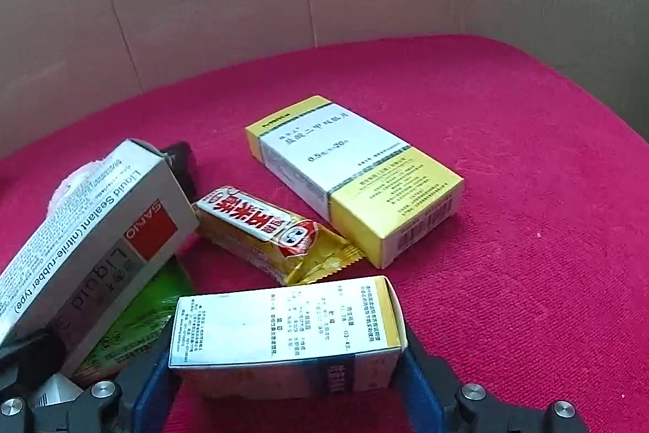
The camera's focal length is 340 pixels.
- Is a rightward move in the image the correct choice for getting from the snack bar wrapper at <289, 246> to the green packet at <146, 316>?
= no
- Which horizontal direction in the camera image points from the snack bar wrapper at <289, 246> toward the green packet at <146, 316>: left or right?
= left
